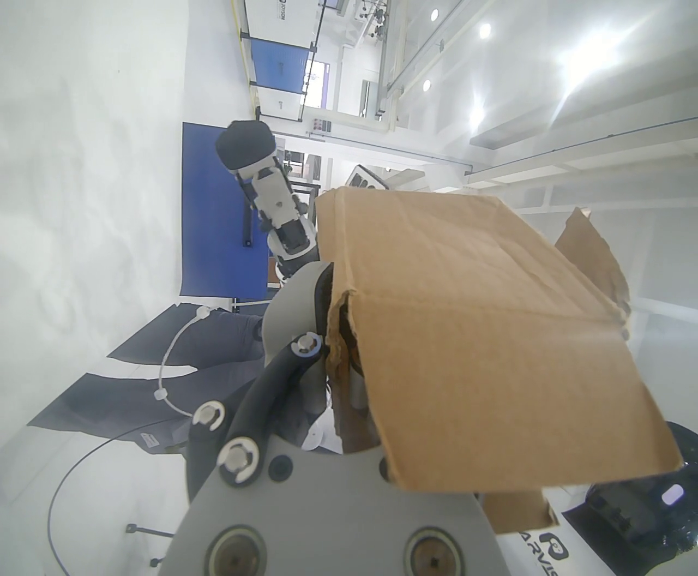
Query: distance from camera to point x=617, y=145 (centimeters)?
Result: 336.0 centimeters
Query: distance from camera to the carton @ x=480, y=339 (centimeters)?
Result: 7.8 centimeters
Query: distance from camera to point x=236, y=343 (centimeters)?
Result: 82.0 centimeters
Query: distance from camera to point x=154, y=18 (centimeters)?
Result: 33.7 centimeters
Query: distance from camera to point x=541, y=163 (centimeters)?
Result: 437.4 centimeters
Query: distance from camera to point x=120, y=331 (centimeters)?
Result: 33.6 centimeters
